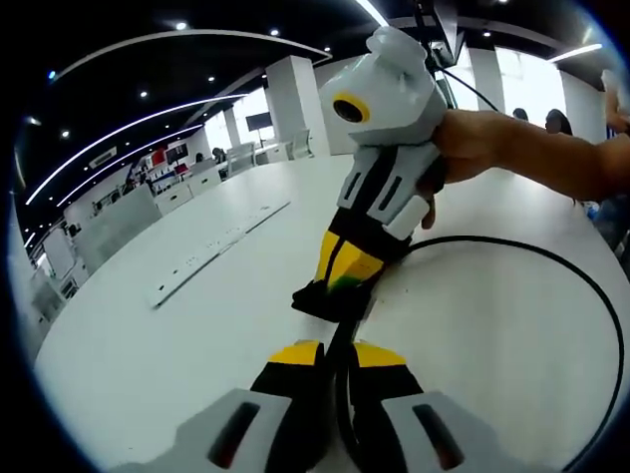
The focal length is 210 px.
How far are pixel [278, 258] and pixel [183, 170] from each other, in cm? ~534.7 centimetres.
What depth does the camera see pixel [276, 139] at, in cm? ~452.6 centimetres.
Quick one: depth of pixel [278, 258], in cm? ~23.1 centimetres.
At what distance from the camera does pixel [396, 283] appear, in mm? ~160 millimetres.
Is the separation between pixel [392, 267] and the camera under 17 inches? Yes.
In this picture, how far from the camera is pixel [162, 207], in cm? ~166.1 centimetres.
